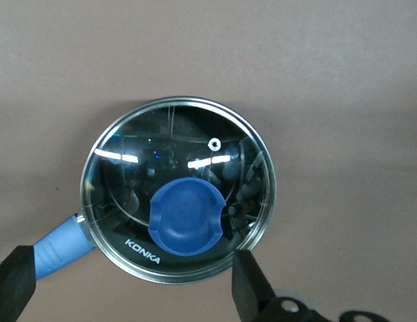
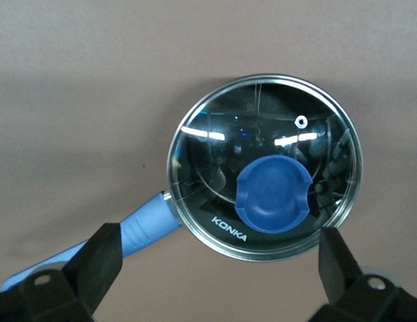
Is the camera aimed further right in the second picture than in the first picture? no
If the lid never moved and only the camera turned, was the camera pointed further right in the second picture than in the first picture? no
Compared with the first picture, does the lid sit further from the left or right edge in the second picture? left
